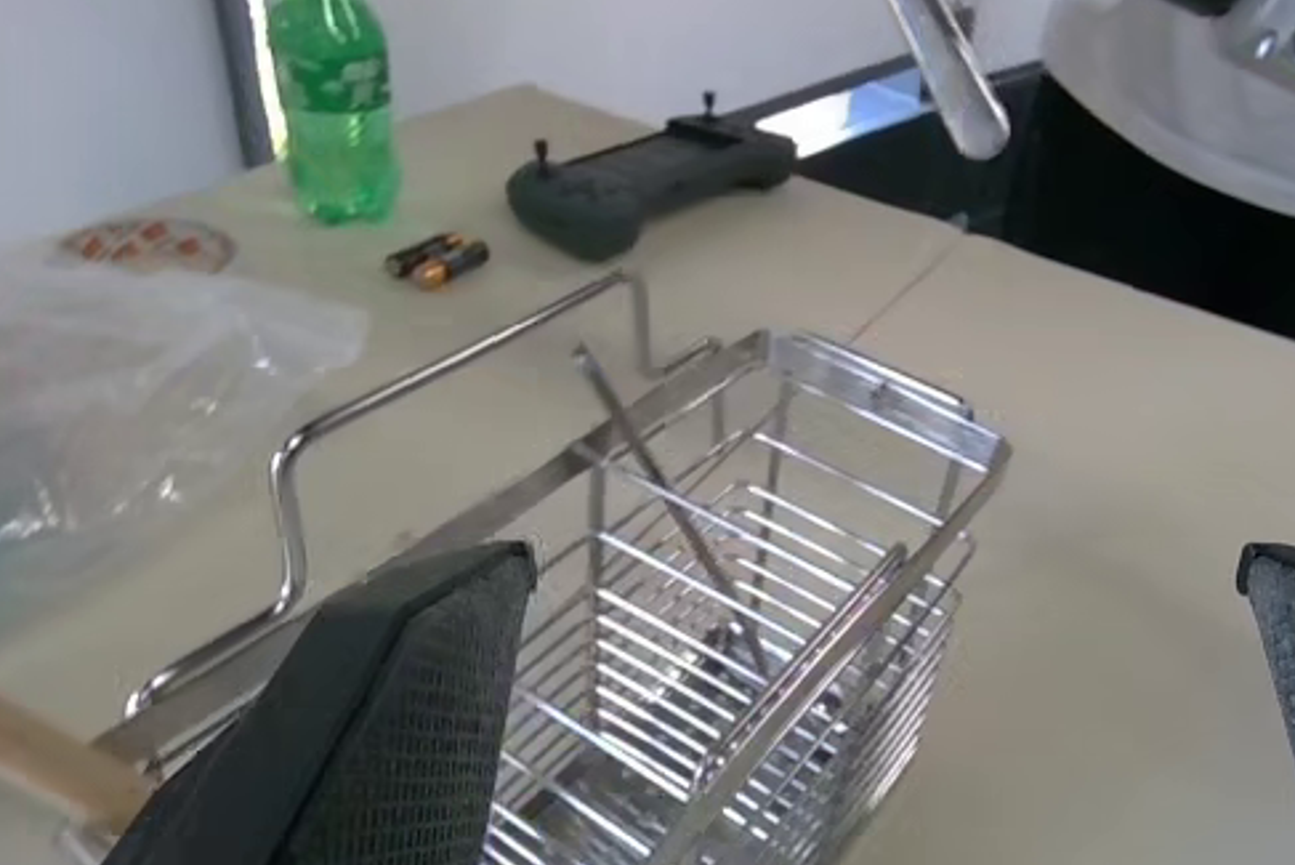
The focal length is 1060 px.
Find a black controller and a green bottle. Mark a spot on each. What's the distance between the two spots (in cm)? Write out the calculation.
Black controller: pixel (650, 166), depth ≈ 67.8 cm
Green bottle: pixel (336, 78), depth ≈ 57.5 cm
Difference across the image ≈ 16.0 cm
Depth difference = 67.8 - 57.5 = 10.3 cm
Distance = √(difference across the image² + depth difference²) = √(16.0² + 10.3²) = 19.0 cm
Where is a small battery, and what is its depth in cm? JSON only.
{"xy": [440, 264], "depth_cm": 58.0}
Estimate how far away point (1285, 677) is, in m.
0.096
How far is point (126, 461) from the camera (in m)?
0.386
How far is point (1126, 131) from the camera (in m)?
0.826
